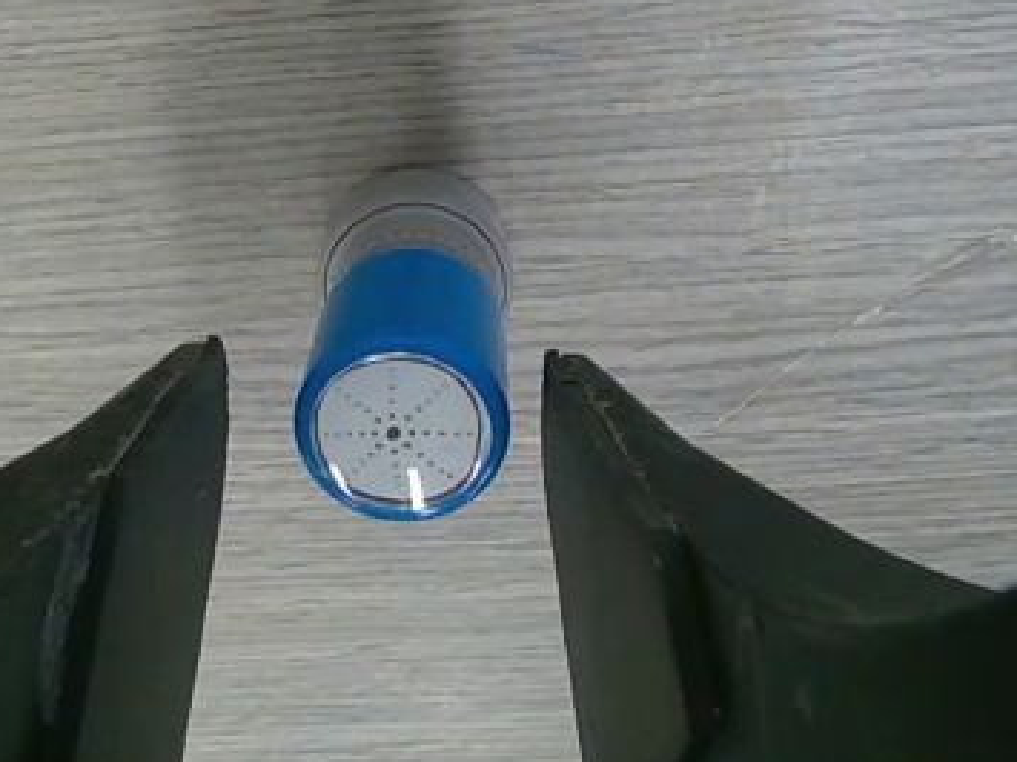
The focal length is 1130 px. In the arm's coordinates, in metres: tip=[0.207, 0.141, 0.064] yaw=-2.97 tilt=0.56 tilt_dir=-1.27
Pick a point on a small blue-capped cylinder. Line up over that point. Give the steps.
Small blue-capped cylinder: pixel (399, 408)
Spot straight below the gripper: (381, 383)
Gap right in the image ≈ 0.003 m
Gap up in the image ≈ 0.001 m
Image right, in the arm's axes = (cos(yaw), sin(yaw)) = (cos(-2.97), sin(-2.97)) = (-0.985, -0.171)
Image up, in the arm's axes = (-sin(yaw), cos(yaw)) = (0.171, -0.985)
Move = gap right × image right + gap up × image up = 0.003 × (-0.985, -0.171) + 0.001 × (0.171, -0.985) = (-0.003, -0.001) m
Target = tip + move = (0.207, 0.141) + (-0.003, -0.001) = (0.204, 0.140) m
Length of the move = √((-0.003)² + (-0.001)²) = 0.003 m
Lined up to begin with (within 0.02 m)? 0.003 < 0.02, so yes
